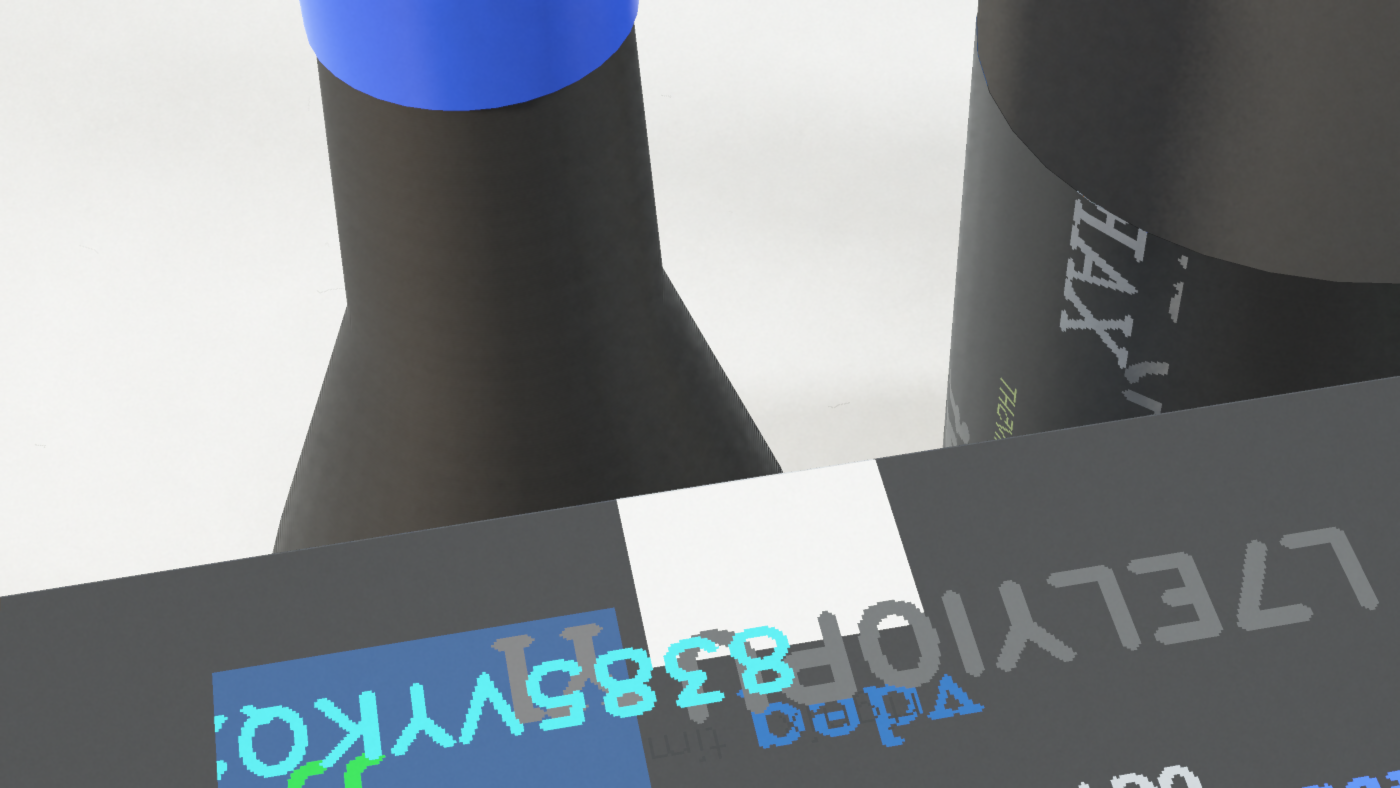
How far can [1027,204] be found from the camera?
0.286 meters

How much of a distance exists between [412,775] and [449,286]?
0.234 ft

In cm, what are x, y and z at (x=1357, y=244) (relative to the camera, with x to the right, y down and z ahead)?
(7.4, -1.7, 25.9)

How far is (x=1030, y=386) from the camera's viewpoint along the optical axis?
0.304 metres

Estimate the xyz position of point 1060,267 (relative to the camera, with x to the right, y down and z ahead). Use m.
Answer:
(0.045, -0.016, 0.285)

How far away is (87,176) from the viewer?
51.6cm

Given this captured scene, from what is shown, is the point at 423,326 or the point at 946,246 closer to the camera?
the point at 423,326

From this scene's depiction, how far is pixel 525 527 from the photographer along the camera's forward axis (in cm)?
16.3

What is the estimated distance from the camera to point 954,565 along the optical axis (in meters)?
0.160

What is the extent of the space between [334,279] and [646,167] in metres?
0.284

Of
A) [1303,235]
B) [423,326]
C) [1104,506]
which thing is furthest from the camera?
[1303,235]

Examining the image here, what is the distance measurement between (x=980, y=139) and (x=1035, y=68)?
2.6 cm

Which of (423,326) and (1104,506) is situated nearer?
(1104,506)

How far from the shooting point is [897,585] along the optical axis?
159mm

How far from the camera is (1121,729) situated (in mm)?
150

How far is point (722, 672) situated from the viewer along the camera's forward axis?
154 mm

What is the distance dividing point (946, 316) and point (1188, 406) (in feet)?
0.643

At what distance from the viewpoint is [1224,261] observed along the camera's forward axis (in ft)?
0.873

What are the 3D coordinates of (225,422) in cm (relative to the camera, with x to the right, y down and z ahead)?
(-9.5, 0.6, 46.4)

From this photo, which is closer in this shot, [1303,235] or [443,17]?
[443,17]

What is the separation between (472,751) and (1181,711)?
46 mm

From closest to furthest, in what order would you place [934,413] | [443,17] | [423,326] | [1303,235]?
[443,17] → [423,326] → [1303,235] → [934,413]

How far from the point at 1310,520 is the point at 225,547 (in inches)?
12.24
